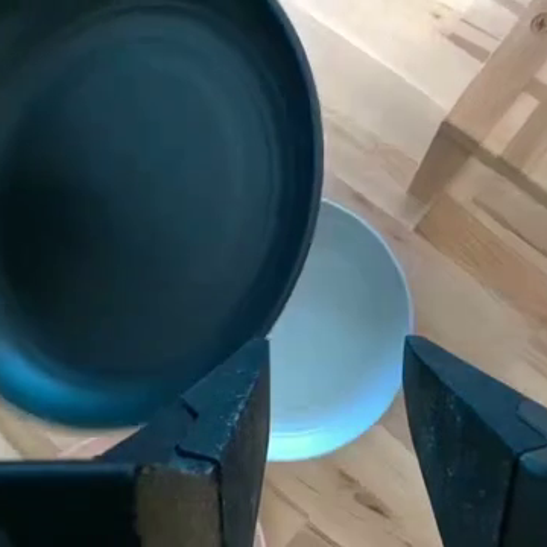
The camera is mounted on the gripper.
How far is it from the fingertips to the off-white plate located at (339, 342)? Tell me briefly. About 273 mm.
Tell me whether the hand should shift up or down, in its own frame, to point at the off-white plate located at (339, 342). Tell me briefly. Go down.
